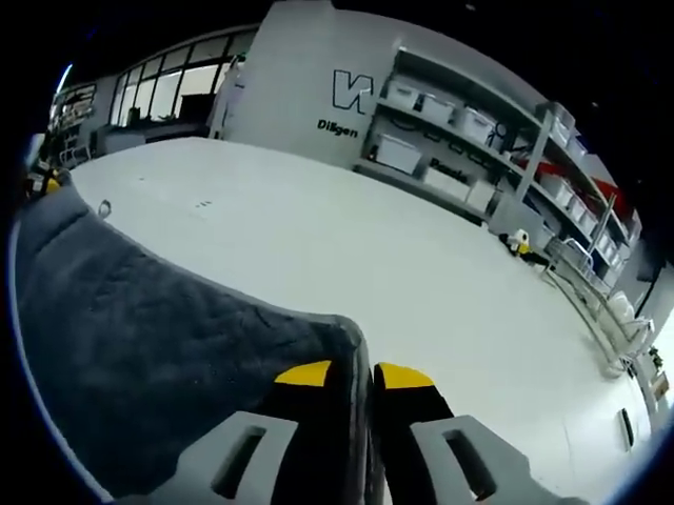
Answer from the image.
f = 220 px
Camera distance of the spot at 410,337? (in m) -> About 0.175 m.
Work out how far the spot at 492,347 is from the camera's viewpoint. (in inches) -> Approximately 7.5 in.
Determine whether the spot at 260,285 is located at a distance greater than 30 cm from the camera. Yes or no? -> No
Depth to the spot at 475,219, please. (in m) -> I'd say 2.104 m.
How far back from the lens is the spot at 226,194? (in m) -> Estimated at 0.295 m.
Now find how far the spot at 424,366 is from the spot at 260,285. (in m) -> About 0.145 m.
